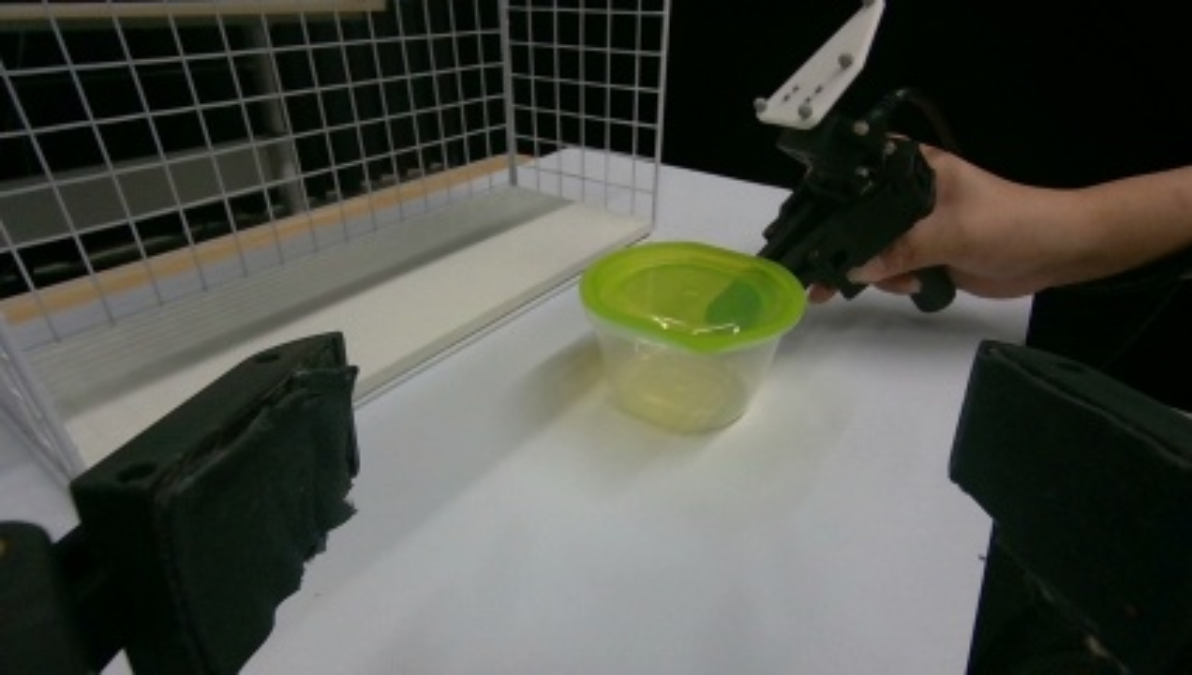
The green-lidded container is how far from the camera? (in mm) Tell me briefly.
That's 330 millimeters.
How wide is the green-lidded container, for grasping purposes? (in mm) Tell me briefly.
My estimate is 90 millimeters.
